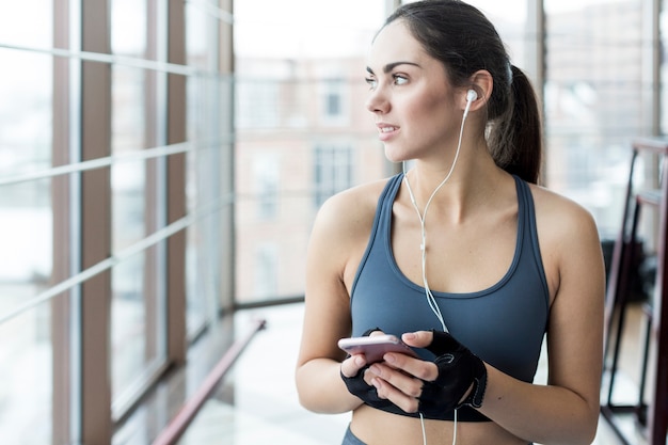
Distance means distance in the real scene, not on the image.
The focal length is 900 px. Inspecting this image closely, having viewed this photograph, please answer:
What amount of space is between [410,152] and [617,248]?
221 centimetres

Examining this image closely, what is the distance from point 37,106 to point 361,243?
131 centimetres

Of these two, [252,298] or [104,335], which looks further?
[252,298]

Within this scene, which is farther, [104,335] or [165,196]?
[165,196]

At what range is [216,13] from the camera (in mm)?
4395

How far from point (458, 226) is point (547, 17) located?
14.4ft

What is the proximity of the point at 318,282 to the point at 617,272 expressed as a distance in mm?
2196

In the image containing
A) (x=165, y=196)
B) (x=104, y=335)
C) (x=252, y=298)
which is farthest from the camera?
(x=252, y=298)

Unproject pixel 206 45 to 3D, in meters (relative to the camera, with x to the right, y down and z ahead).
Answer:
(-0.62, -0.86, 4.37)

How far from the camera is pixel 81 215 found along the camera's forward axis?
2498mm

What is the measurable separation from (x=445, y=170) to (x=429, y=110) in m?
0.10

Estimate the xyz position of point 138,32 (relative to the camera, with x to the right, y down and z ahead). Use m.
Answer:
(-0.71, -0.69, 3.28)

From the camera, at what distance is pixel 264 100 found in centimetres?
494

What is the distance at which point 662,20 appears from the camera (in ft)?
18.7

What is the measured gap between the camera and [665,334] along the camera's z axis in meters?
2.61

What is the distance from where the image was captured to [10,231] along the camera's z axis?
2105mm

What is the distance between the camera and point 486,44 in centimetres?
130

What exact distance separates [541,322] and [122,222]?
2096 mm

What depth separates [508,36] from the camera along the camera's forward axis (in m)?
5.20

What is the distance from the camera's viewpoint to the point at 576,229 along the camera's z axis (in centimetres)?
124

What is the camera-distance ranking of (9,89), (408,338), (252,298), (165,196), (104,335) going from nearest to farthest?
(408,338) < (9,89) < (104,335) < (165,196) < (252,298)

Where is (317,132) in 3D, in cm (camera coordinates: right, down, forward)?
(-9, -50, 505)

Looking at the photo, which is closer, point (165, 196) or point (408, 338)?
point (408, 338)
